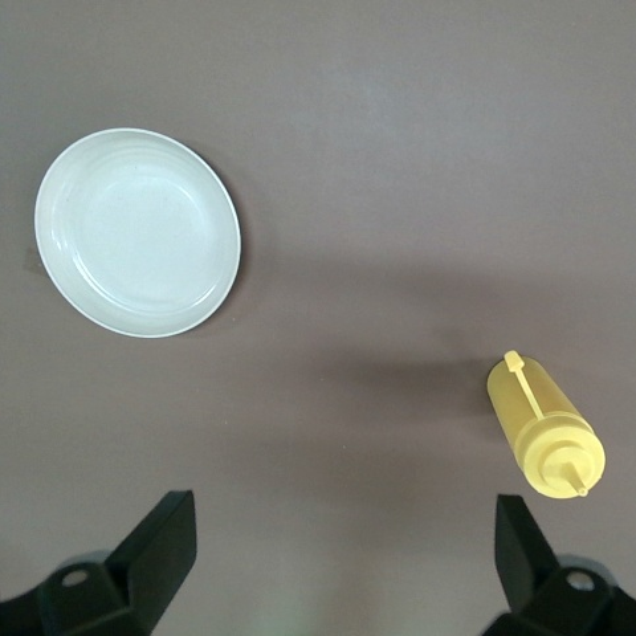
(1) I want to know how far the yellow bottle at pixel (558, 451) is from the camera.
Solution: 377 mm
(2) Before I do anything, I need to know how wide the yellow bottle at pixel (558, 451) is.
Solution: 62 mm
